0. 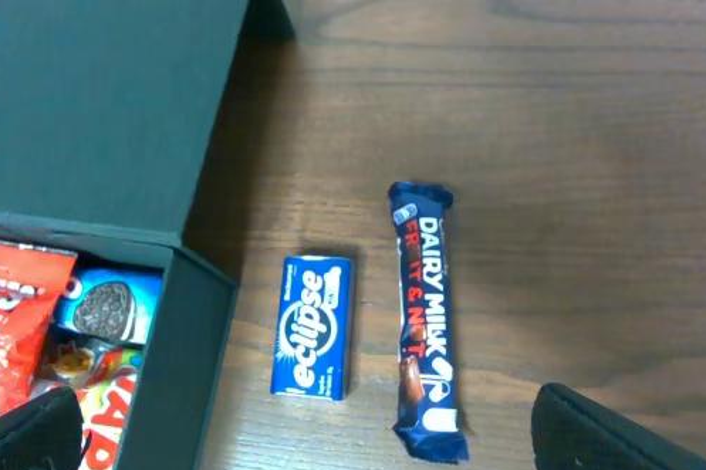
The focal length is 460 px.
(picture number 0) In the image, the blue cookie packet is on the left.
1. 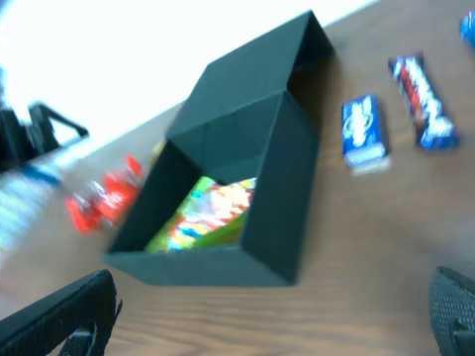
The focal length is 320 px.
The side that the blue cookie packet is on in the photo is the right.
